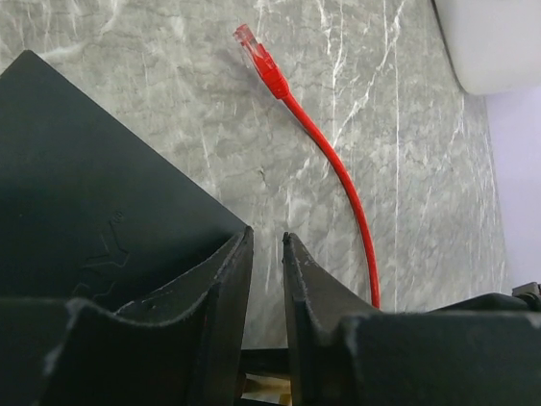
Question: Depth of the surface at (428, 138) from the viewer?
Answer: Roughly 39.9 cm

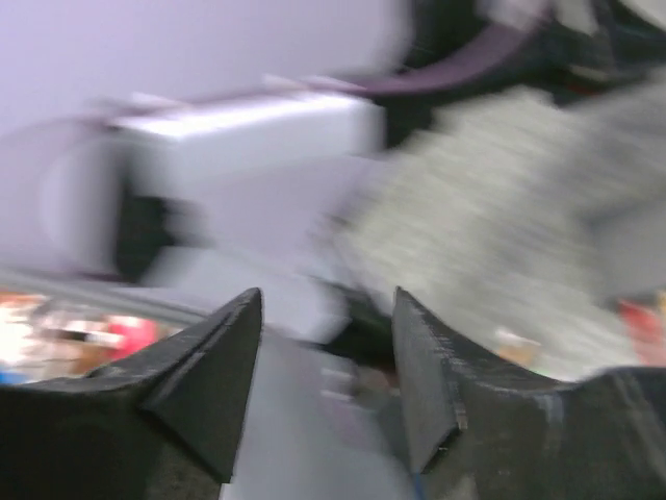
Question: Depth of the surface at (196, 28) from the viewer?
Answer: Roughly 53.4 cm

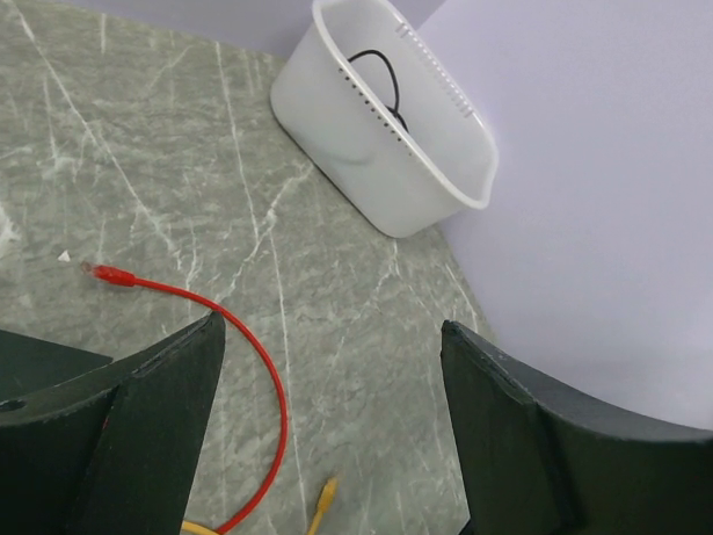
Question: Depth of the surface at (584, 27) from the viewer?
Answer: Roughly 66.6 cm

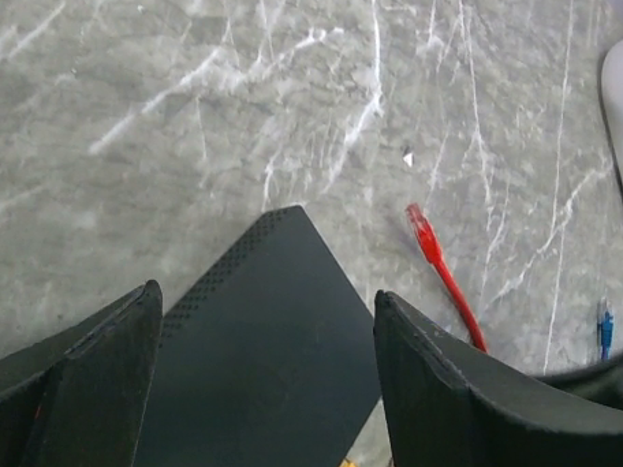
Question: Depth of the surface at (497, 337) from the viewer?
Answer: Roughly 38.2 cm

